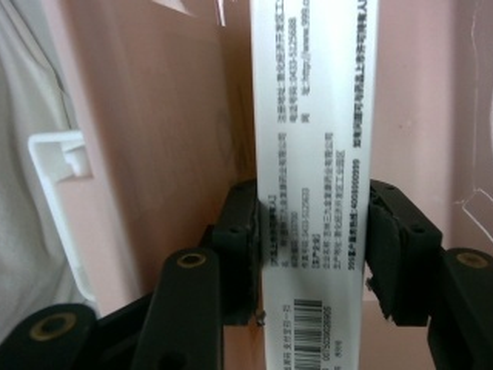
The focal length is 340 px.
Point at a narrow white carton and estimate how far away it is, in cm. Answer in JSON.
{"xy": [315, 36], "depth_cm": 7.1}
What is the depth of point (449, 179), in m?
0.171
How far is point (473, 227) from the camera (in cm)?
17.6
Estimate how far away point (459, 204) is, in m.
0.174
